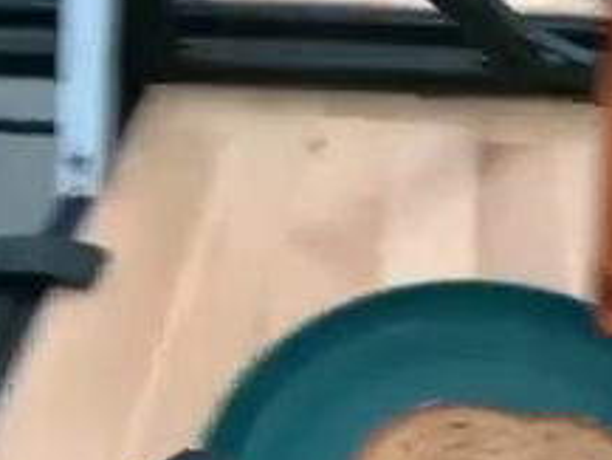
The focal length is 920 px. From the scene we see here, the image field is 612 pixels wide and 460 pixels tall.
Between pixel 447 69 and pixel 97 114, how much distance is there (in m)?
0.197

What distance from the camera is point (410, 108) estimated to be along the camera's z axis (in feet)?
1.773

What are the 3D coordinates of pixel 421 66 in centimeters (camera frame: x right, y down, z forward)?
(7.0, -9.5, 54.2)

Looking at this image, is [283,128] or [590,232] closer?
[590,232]

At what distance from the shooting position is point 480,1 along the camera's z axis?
1.693 feet

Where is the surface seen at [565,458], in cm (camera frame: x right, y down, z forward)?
(9.5, 8.3, 31.8)

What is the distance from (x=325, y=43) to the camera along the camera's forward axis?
571mm

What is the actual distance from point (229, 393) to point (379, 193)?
18.1 cm

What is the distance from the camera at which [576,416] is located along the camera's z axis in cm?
33.1

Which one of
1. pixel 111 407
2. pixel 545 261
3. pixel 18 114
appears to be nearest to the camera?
pixel 111 407

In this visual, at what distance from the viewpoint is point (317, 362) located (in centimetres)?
35.3

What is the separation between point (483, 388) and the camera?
13.68 inches

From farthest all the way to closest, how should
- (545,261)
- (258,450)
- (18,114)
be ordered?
(18,114) > (545,261) > (258,450)

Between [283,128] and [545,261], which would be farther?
[283,128]

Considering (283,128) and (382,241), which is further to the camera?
(283,128)

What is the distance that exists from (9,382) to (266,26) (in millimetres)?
284

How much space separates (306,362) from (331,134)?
0.203 m

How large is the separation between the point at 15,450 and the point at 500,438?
0.632ft

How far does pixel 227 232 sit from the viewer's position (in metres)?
0.468

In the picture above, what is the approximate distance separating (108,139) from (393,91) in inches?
6.49

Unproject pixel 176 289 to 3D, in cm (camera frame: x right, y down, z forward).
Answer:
(-5.9, 2.8, 43.9)

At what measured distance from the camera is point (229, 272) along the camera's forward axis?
0.446 meters

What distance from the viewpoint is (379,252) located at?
17.66 inches
